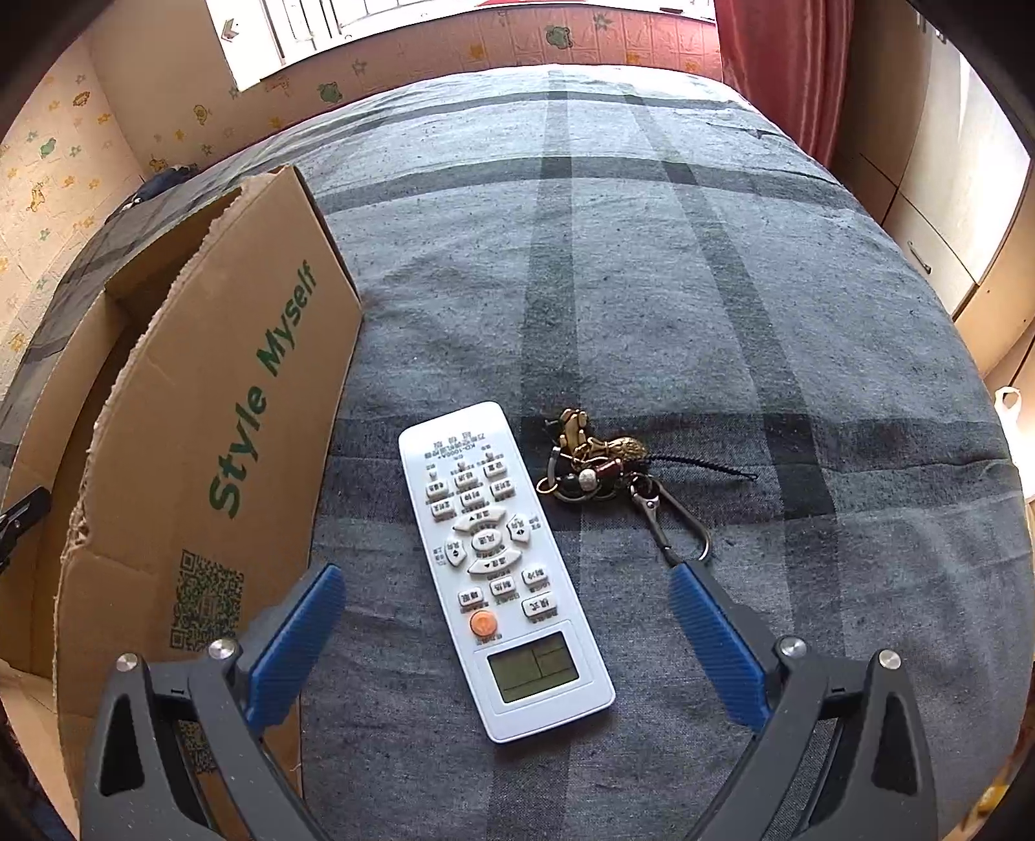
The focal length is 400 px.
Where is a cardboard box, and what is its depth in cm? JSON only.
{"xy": [178, 436], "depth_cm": 9.1}
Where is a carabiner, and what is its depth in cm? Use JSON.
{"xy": [648, 491], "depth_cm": 15.6}
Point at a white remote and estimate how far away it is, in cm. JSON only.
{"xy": [522, 638], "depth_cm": 12.7}
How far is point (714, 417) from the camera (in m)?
0.17
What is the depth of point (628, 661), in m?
0.13
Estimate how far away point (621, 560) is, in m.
0.15
